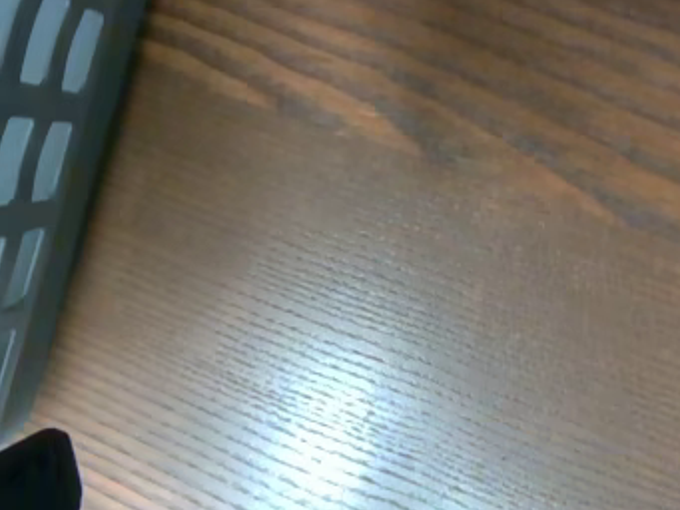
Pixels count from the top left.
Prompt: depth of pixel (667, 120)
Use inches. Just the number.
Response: 8.9

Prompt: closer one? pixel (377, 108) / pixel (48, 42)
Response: pixel (48, 42)

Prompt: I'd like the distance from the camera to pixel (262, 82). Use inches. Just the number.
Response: 9.9

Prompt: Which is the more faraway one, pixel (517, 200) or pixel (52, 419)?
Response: pixel (52, 419)

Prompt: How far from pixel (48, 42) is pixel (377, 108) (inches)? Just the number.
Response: 4.5

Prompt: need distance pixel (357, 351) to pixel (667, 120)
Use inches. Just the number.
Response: 5.7

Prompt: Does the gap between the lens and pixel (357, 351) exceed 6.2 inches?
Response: yes

